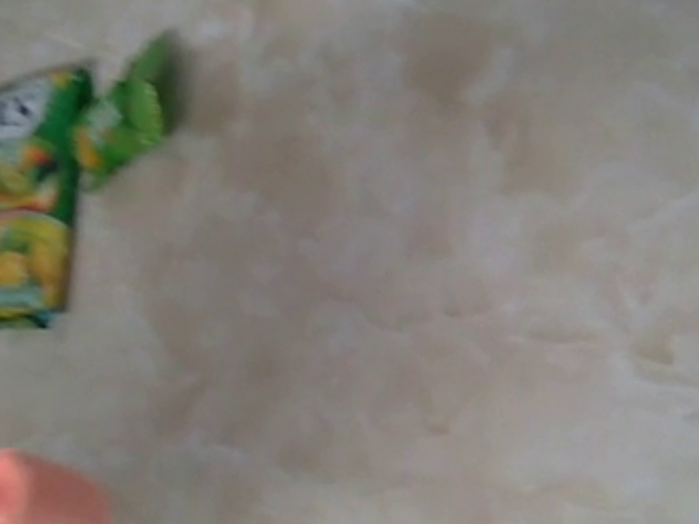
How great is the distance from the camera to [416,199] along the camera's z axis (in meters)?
0.333

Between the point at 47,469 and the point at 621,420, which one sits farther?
the point at 621,420

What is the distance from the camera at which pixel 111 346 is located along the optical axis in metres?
0.436

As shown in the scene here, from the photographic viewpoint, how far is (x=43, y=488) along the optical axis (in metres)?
0.168

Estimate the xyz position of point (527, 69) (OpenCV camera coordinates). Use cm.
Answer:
(6.6, -7.2, 31.2)

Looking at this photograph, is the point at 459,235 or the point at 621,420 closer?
the point at 621,420

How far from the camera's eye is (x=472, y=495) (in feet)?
0.974

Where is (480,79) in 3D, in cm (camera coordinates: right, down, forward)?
(5.1, -7.0, 32.4)

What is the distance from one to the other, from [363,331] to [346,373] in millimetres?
19

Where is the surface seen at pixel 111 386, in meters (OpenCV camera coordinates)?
(-0.121, 0.064, 0.431)

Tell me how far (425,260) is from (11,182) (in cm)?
27.2

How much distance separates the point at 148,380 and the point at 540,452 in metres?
0.210

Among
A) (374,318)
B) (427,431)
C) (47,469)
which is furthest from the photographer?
(374,318)

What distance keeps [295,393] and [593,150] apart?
0.517 feet

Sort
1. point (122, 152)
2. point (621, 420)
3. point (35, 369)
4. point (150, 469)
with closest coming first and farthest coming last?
point (621, 420)
point (150, 469)
point (122, 152)
point (35, 369)

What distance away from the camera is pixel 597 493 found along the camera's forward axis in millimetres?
269

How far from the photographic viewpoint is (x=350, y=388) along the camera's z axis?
1.109 ft

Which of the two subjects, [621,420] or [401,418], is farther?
[401,418]

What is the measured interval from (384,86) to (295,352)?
119 mm

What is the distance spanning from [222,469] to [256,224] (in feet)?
0.365

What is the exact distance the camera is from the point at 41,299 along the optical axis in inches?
17.83

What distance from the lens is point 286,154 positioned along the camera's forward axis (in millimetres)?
382

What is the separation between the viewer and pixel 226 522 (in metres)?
0.367
